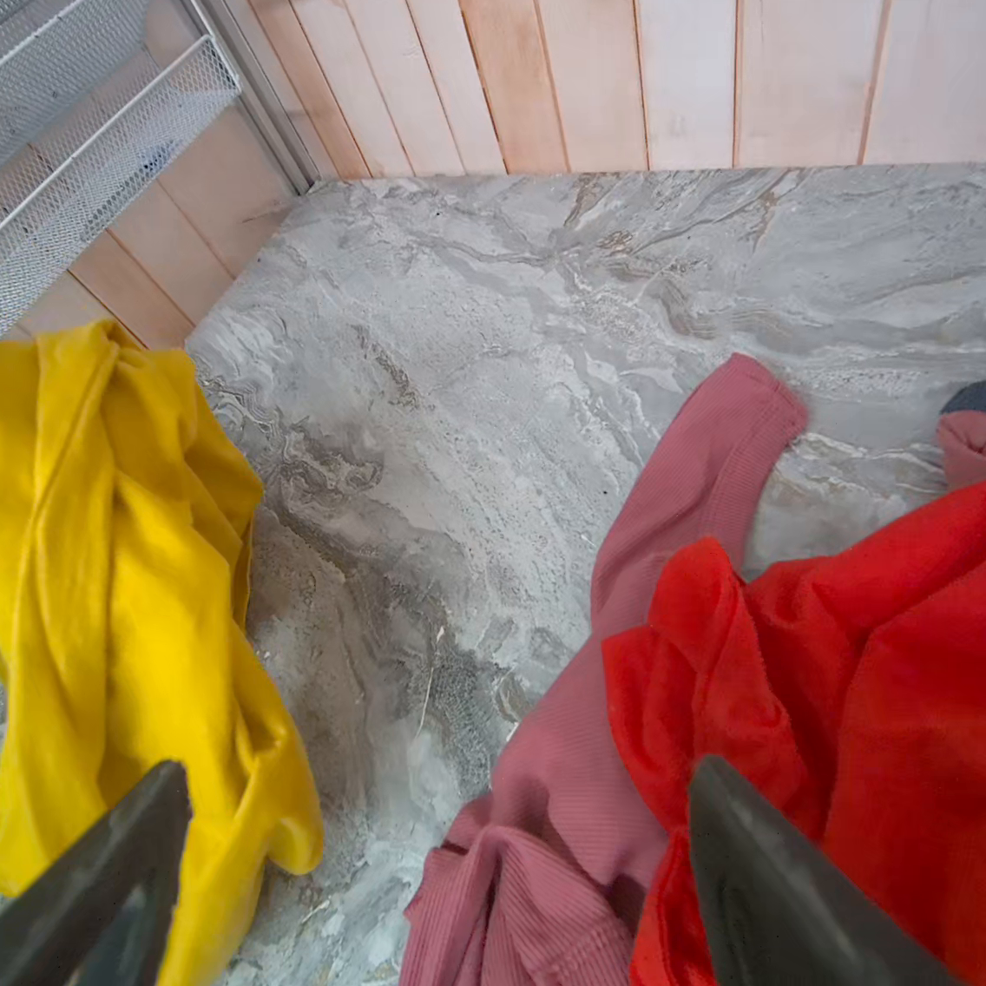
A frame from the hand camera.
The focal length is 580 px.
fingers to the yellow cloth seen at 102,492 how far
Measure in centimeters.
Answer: Approximately 17.4 cm
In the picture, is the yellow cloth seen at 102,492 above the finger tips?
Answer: Yes
